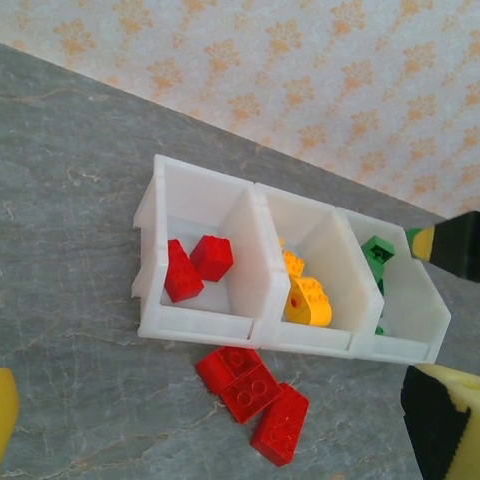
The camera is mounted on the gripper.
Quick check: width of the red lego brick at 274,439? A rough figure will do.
3 centimeters

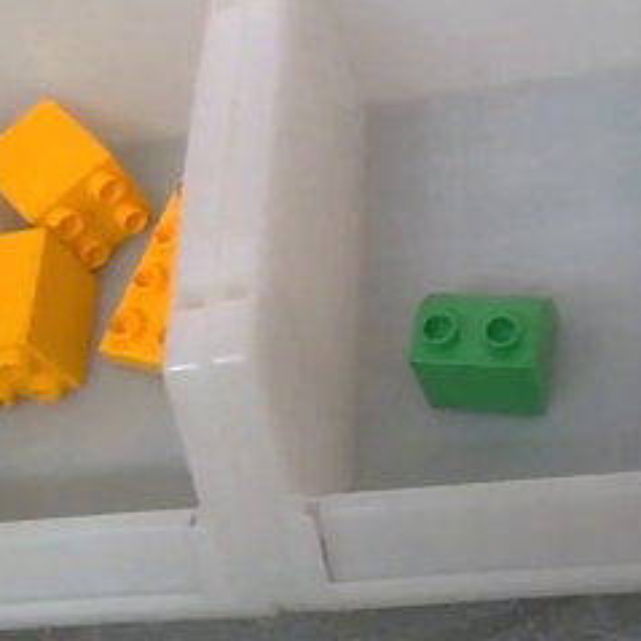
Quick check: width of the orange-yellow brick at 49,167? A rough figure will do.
3 centimeters

